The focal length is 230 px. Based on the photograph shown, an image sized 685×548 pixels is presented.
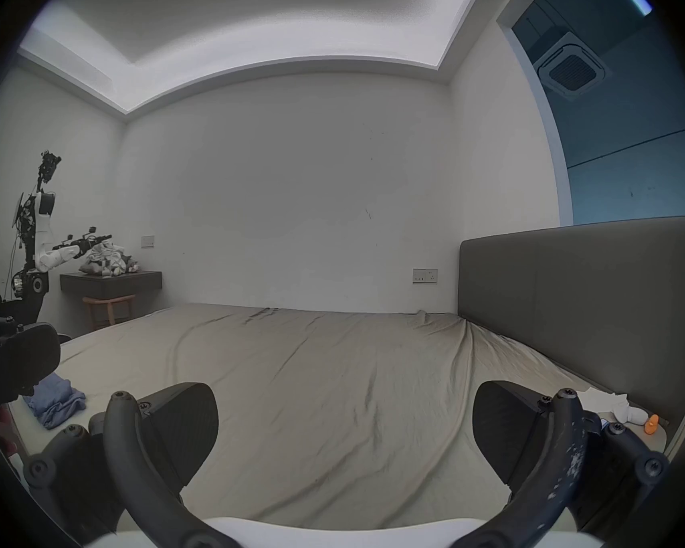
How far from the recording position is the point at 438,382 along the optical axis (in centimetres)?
59.3

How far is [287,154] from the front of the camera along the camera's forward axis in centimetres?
139.9

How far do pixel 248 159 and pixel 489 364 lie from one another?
1.806 metres

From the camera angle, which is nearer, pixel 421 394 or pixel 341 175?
pixel 421 394

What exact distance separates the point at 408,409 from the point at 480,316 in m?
0.904

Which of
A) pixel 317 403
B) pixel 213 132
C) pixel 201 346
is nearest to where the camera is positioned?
pixel 317 403

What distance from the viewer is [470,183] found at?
4.271ft

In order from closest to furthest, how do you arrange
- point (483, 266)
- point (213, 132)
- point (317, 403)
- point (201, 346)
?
point (317, 403)
point (201, 346)
point (483, 266)
point (213, 132)

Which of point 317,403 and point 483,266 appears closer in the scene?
point 317,403

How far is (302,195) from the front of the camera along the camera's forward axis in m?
1.420

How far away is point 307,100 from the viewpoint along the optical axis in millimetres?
1366

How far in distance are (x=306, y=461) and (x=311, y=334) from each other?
2.363 ft

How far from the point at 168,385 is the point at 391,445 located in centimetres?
60.4

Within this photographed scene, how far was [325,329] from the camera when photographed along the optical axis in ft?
3.616

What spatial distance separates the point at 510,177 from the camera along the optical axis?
35.20 inches

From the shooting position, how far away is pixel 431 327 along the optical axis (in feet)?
3.715

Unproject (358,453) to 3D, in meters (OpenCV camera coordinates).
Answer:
(0.028, 0.339, 0.343)

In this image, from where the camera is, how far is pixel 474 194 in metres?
1.258

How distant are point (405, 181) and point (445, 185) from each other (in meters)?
0.294

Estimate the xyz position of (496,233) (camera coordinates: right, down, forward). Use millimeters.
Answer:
(856, -223, 1066)

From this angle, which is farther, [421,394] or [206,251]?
[206,251]

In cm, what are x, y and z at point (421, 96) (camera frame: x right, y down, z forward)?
(61.4, -139.3, 135.5)

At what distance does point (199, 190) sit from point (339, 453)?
5.871 ft
